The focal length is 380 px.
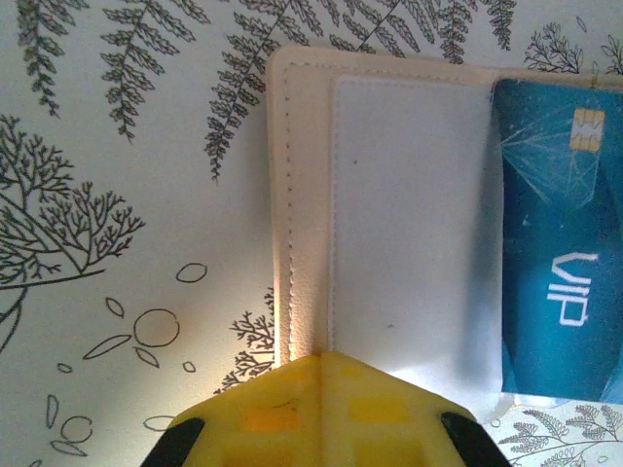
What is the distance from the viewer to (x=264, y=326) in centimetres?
9.0

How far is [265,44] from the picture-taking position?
79 mm

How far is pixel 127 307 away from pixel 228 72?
2.08 inches

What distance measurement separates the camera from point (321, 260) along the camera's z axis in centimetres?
9.0

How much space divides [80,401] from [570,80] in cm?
15.4

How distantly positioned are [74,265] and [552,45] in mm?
136

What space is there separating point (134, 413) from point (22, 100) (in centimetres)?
6.5

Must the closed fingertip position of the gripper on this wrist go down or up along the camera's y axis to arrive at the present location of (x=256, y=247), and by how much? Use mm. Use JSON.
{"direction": "up", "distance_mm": 31}

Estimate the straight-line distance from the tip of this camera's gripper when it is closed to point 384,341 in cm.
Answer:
1.8

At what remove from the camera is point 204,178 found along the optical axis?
0.079 metres

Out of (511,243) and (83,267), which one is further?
(511,243)

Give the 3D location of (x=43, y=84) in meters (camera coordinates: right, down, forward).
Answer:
(-0.048, -0.027, 0.067)

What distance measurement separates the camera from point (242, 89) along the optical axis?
0.079 metres

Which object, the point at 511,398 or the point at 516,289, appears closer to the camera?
the point at 516,289

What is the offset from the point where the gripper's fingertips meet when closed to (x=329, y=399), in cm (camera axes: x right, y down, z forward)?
(0.1, -0.5, -2.6)

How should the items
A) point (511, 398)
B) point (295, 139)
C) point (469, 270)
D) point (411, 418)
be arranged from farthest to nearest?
point (511, 398) > point (469, 270) > point (295, 139) > point (411, 418)

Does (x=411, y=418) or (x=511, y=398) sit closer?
(x=411, y=418)

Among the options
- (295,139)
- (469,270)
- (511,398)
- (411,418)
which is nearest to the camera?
(411,418)

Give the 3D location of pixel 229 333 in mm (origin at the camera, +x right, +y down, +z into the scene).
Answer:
(-20, 23, 87)

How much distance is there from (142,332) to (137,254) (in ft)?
0.055

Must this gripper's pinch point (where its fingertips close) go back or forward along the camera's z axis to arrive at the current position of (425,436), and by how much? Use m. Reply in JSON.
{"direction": "back", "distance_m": 0.036}

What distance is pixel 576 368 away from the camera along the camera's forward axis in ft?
0.335

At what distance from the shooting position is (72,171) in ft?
0.230

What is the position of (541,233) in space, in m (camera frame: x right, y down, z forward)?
(0.060, 0.000, 0.099)

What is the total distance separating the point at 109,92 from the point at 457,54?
8.3 cm

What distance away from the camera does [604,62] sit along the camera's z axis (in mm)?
118

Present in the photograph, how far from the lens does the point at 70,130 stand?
69 millimetres
